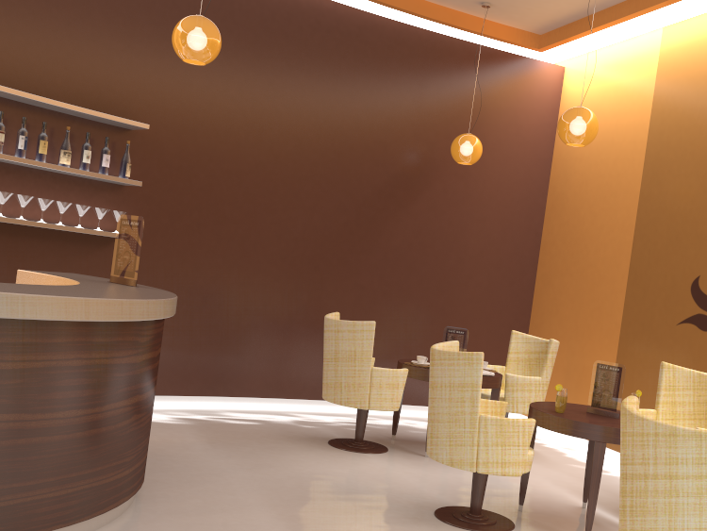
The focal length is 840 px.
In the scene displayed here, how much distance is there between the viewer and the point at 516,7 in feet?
25.7

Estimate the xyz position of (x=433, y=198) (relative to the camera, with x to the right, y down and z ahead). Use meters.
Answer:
(0.80, -0.67, 8.36)

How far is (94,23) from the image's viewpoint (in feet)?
21.3

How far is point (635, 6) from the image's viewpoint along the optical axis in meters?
7.11

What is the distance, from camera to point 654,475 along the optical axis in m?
2.85

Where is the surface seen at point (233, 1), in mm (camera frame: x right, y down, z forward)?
(-1021, -2247, 7260)

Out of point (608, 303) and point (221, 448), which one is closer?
point (221, 448)

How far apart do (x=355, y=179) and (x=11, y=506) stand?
16.8 feet

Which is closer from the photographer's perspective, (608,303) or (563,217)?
(608,303)

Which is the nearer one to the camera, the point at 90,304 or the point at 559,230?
the point at 90,304

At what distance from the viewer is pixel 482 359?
14.8ft

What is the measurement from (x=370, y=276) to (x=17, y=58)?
3630mm

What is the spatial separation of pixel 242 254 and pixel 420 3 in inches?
115

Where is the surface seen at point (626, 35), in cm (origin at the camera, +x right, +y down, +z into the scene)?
(254, -214, 778)

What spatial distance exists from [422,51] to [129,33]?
2891 millimetres

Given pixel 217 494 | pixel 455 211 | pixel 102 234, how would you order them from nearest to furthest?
pixel 217 494 < pixel 102 234 < pixel 455 211

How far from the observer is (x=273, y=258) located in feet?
25.1

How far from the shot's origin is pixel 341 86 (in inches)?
310

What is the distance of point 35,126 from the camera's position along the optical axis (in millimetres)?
6212

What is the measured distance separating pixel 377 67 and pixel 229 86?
1531mm

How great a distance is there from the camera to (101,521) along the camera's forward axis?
395 cm

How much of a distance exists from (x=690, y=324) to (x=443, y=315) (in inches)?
102

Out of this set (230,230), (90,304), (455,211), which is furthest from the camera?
(455,211)
